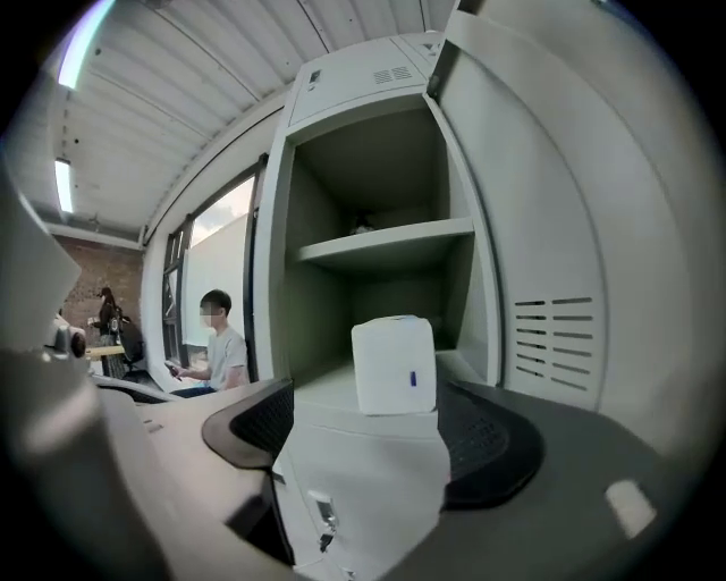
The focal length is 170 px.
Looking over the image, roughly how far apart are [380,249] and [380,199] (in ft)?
1.026

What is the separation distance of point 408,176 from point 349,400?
1.549 ft

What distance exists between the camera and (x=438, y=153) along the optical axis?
0.257 m

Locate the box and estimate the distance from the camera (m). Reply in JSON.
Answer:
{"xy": [395, 367], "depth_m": 0.151}

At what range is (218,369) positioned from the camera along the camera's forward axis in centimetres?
95.2

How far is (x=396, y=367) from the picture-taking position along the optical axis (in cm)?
15.0

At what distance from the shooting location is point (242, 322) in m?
1.153

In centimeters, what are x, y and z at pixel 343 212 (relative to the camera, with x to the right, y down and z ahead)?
(-6.1, -24.0, 48.4)

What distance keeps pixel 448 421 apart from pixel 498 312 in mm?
105

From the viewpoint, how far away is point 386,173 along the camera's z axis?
0.354 m

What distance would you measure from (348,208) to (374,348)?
464mm

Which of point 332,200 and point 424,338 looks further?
point 332,200

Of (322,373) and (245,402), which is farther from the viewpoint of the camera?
(322,373)

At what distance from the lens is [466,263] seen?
0.765 ft

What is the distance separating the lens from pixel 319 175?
336 millimetres

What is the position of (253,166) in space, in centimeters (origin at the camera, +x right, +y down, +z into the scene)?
(-107.7, -124.2, 128.4)

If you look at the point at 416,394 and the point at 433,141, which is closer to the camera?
the point at 416,394

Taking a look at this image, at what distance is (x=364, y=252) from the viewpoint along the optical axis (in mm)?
248
